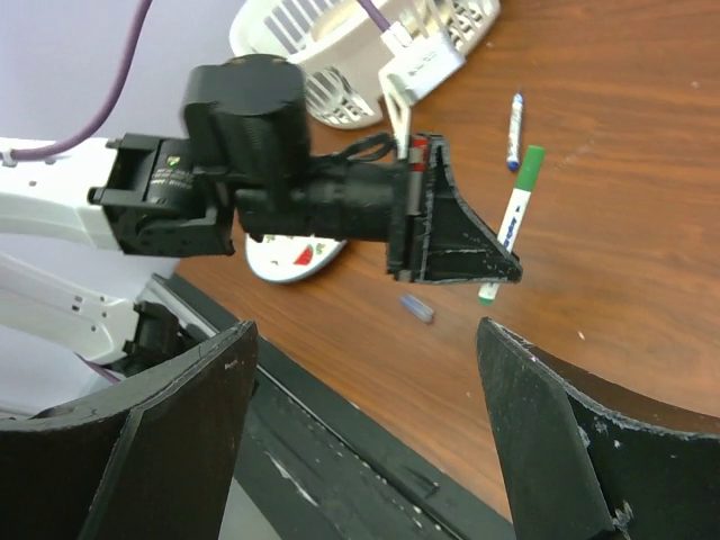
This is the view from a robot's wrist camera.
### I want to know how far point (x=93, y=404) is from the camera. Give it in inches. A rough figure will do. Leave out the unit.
3

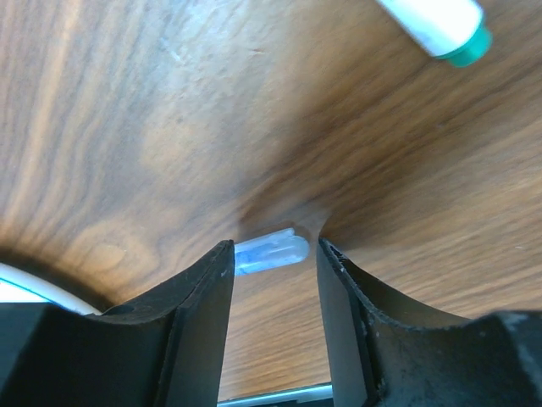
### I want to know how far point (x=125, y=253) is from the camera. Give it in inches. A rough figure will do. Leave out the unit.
7

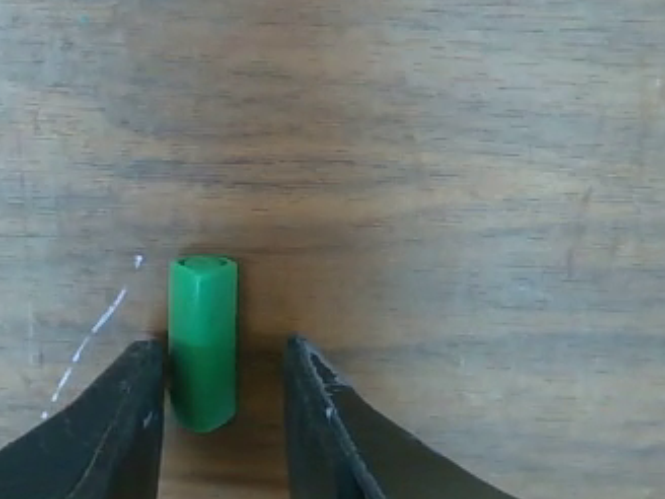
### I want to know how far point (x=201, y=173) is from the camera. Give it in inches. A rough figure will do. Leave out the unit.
6

